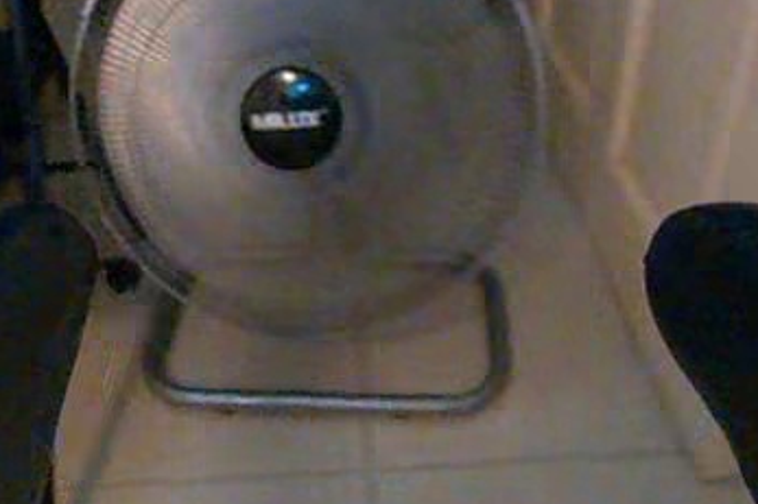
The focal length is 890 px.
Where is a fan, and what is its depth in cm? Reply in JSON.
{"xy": [304, 88], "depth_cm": 76.4}
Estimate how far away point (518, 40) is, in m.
0.75
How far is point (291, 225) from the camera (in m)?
0.80
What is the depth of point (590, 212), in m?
1.05
